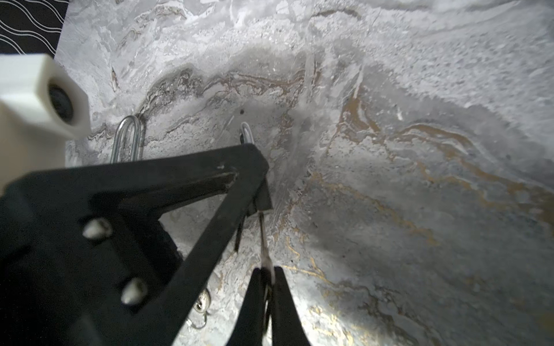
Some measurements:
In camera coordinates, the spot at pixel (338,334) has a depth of 4.6 inches.
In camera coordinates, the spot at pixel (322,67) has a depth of 5.8 inches.
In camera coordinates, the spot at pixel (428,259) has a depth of 4.1 inches.
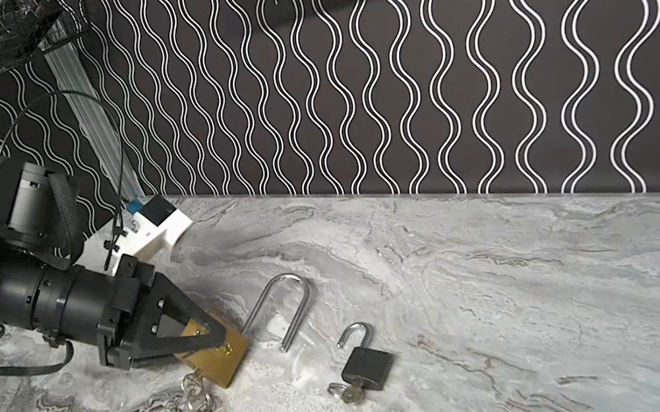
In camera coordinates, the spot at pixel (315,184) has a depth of 26.3 inches.
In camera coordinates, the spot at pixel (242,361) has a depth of 15.6 inches.
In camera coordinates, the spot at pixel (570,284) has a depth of 15.3 inches.
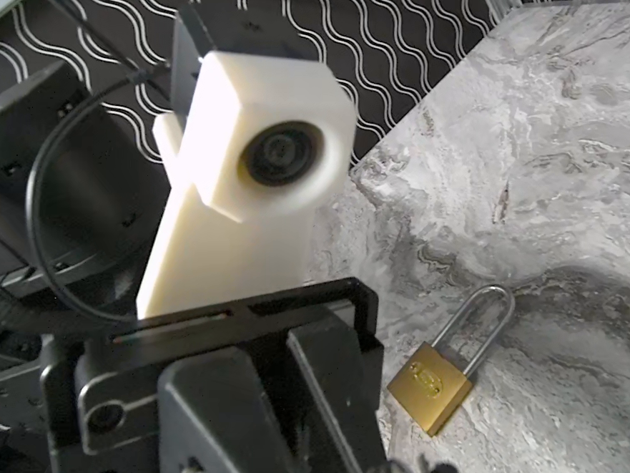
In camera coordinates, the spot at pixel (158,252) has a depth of 5.5 inches.
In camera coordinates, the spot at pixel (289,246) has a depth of 5.9 inches.
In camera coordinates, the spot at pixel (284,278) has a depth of 6.3 inches.
